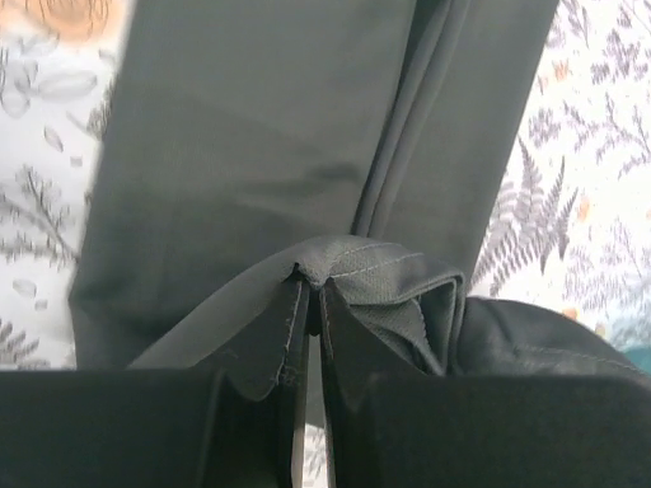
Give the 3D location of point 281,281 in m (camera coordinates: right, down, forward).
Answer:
(-0.013, 0.011, 0.143)

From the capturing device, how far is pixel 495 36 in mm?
263

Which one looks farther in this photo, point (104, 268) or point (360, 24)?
point (360, 24)

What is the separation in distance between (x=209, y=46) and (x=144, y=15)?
0.088ft

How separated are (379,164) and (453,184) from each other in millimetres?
54

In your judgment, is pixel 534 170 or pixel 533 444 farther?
pixel 534 170

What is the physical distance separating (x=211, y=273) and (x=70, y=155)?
0.075 m

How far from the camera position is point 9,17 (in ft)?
0.548

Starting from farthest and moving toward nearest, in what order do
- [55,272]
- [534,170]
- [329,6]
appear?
1. [534,170]
2. [329,6]
3. [55,272]

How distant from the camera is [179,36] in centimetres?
19.4

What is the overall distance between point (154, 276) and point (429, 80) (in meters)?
0.159

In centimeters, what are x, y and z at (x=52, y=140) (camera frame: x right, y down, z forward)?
(-10.3, -3.9, 18.3)

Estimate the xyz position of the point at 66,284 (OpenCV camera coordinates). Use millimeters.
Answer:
(-104, 16, 199)

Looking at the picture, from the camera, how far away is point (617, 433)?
1.22 inches

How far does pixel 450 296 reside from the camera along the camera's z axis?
0.175 meters

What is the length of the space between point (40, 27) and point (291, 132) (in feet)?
0.344

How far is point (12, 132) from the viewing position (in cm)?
17.6

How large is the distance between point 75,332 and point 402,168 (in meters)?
0.167

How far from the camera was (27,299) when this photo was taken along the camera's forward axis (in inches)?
7.60

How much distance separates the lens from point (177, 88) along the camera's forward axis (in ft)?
0.653

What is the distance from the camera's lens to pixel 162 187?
0.205m

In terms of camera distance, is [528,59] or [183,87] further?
[528,59]

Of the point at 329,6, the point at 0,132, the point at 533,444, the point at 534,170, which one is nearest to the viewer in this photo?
the point at 533,444
